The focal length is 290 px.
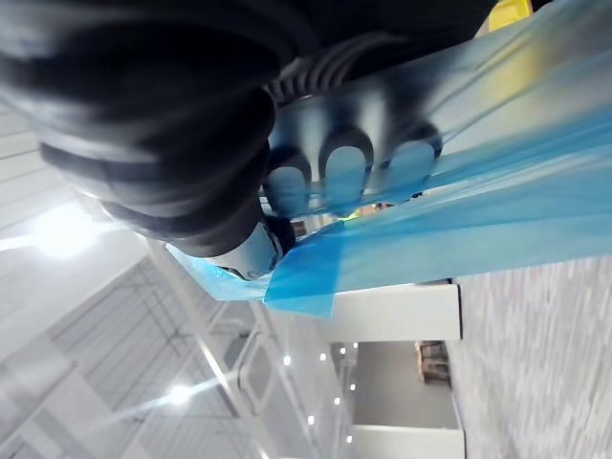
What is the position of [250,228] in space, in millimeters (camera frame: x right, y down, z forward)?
(-15, -3, 94)

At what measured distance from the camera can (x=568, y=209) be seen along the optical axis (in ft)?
0.357

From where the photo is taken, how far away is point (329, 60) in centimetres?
7.7

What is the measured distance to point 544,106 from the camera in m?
0.100

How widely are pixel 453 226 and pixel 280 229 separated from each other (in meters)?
0.071

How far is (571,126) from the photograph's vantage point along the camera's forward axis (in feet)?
0.333

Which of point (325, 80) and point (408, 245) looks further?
point (408, 245)

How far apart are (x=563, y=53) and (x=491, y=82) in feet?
0.079

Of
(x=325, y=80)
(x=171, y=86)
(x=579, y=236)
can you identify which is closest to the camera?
(x=171, y=86)

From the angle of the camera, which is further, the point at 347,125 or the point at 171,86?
the point at 347,125

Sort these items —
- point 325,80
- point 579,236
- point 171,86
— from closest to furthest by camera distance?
1. point 171,86
2. point 325,80
3. point 579,236

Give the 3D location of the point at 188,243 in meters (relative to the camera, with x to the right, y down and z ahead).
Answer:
(-0.032, 0.002, 0.084)

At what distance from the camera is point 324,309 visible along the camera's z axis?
0.408 feet

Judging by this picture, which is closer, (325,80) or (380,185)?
(325,80)

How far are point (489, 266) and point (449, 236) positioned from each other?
2.0cm

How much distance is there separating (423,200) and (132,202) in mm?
107

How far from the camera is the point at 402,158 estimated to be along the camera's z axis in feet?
0.357

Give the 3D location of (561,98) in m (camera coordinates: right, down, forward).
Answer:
(0.091, -0.048, 0.098)

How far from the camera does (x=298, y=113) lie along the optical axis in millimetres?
99

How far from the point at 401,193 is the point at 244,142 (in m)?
0.081

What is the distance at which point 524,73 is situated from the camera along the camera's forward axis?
9.7 centimetres

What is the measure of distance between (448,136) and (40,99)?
114mm

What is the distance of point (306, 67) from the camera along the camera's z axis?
0.078 metres
